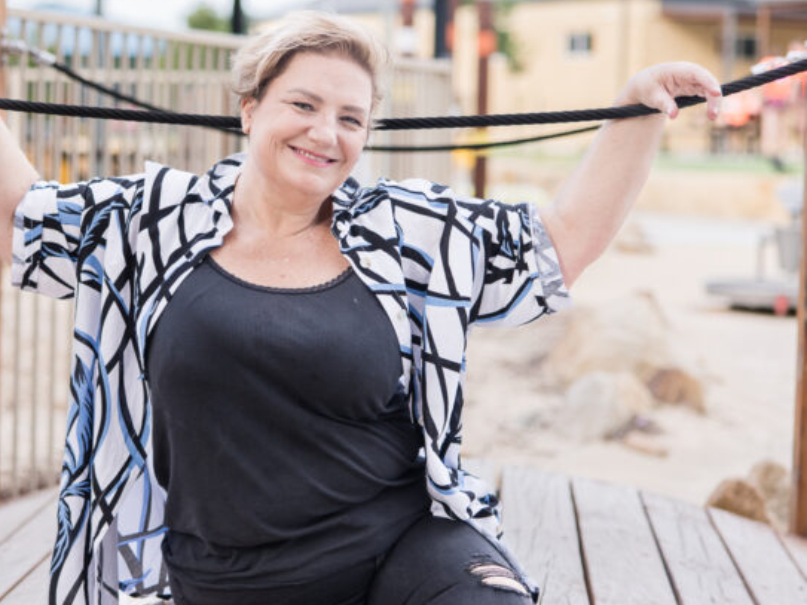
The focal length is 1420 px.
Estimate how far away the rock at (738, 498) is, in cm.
420.3
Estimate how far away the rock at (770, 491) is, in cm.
529.7
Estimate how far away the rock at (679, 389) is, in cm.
744.9
